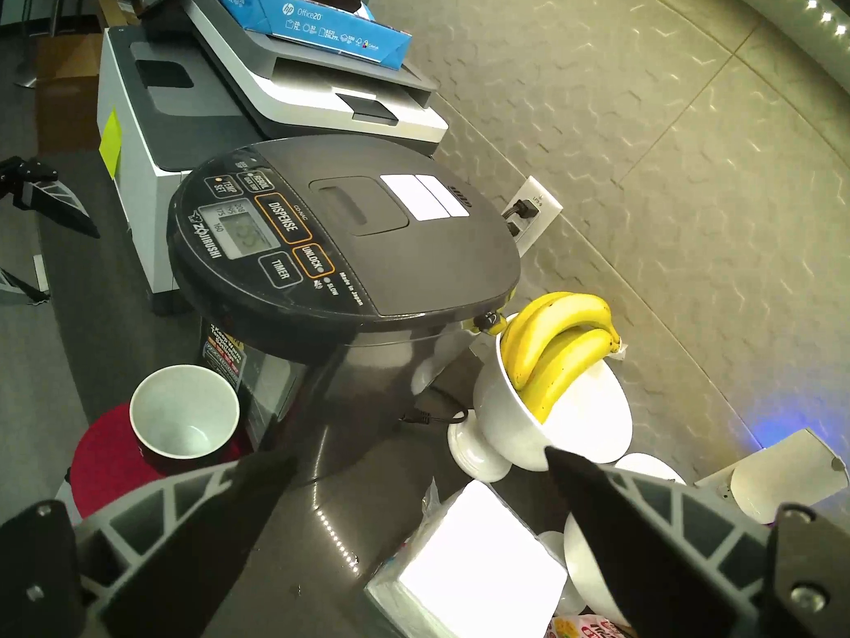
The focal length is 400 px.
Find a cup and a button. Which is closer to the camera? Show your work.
Cup: at (185, 406), depth ~ 39.3 cm
Button: at (280, 268), depth ~ 21.6 cm
Compare the depths: 21.6 < 39.3
Closer to the camera: button
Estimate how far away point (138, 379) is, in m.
0.45
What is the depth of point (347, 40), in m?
0.43
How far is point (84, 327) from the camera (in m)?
0.44
